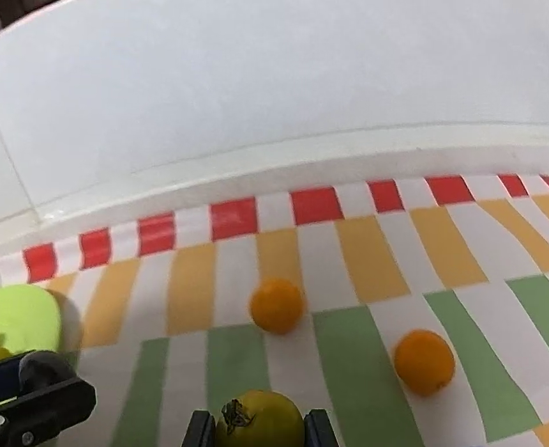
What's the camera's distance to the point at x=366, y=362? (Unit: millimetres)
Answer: 209
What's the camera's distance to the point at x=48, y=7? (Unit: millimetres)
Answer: 267
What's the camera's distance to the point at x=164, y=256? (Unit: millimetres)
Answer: 337
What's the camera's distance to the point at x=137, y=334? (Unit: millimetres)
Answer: 257
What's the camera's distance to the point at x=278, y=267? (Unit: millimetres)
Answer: 296
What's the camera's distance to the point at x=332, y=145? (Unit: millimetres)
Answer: 363
